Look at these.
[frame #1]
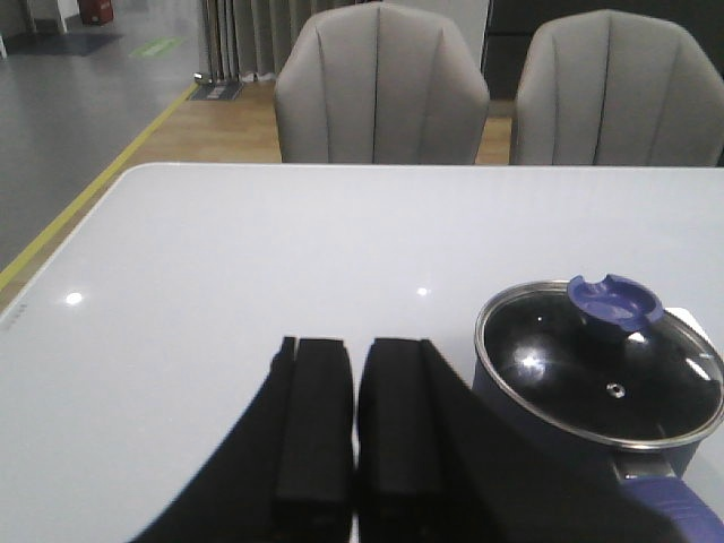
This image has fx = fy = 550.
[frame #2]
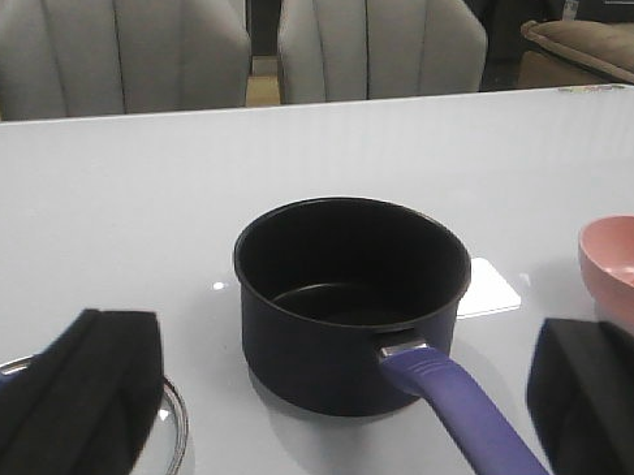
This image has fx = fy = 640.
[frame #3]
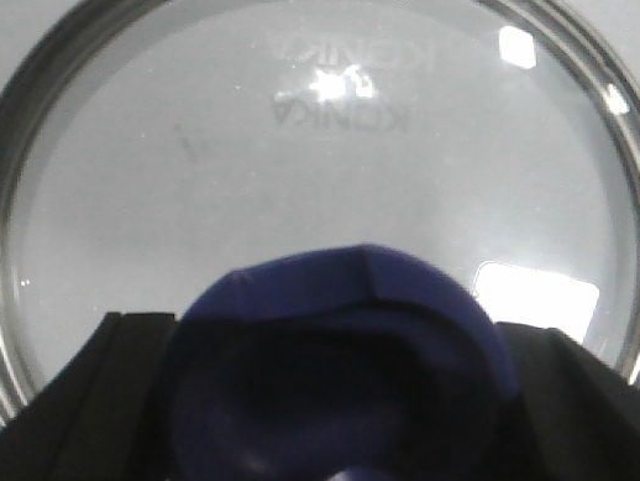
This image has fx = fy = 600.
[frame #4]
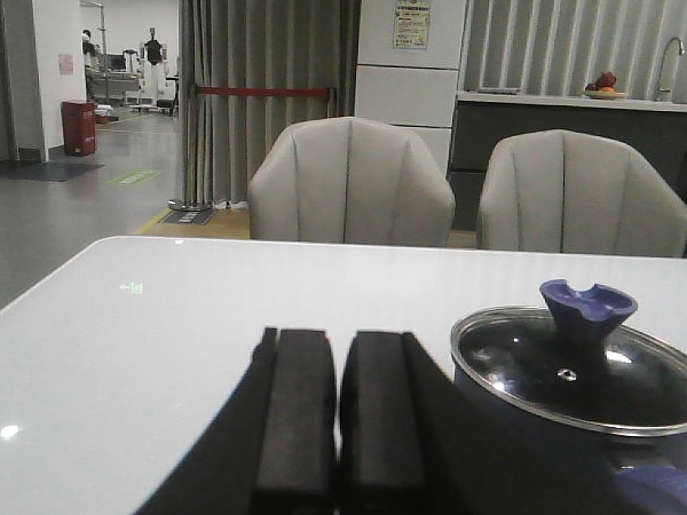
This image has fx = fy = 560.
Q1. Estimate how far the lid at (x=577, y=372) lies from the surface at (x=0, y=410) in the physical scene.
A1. 433 mm

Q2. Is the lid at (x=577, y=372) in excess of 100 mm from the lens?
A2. yes

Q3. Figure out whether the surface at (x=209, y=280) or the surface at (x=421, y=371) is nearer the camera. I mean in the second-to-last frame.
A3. the surface at (x=421, y=371)

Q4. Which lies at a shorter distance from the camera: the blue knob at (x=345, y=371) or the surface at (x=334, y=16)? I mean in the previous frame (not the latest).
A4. the blue knob at (x=345, y=371)

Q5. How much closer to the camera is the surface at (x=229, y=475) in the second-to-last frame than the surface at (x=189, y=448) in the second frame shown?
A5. 326 mm

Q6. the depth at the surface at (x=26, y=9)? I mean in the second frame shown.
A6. 1195 mm

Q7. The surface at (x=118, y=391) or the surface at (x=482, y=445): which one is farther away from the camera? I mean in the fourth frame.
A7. the surface at (x=118, y=391)

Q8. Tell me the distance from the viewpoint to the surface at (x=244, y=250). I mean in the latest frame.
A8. 868 mm

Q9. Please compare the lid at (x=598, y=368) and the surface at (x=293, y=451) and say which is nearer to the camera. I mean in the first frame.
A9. the surface at (x=293, y=451)

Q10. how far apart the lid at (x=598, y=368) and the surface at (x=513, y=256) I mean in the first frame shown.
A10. 311 mm

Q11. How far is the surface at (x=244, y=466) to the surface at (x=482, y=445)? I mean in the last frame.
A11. 32 mm

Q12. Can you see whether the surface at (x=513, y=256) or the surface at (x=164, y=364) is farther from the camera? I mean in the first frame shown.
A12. the surface at (x=513, y=256)

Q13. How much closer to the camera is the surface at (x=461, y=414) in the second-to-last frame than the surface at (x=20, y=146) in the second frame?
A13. 705 mm

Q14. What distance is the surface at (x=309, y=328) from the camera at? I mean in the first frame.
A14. 554 mm

